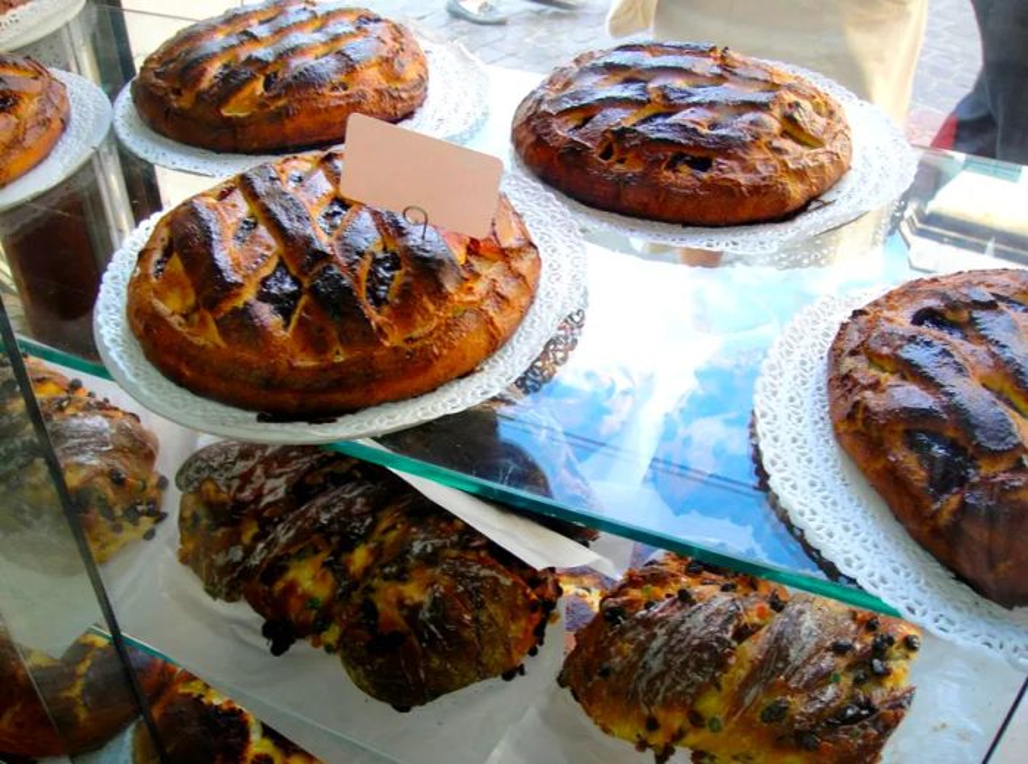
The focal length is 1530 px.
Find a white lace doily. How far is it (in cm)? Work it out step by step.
Position in the image: (381, 416)
Opposite edges: (121, 381), (583, 301)
Size in the image = √((583 - 121)² + (381 - 301)²) = 469 px
Actual size ≈ 29.5 cm
Depth = focal length × actual size / size in the image = 1530 × 29.5 / 469 = 96.2 cm
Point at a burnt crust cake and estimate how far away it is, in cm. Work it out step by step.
Position in the image: (322, 293)
Opposite edges: (131, 293), (533, 296)
Size in the image = √((533 - 131)² + (296 - 293)²) = 402 px
Actual size ≈ 25.0 cm
Depth = focal length × actual size / size in the image = 1530 × 25.0 / 402 = 95.1 cm
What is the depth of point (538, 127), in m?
1.14
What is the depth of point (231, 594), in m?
1.13
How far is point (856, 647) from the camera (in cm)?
98.0
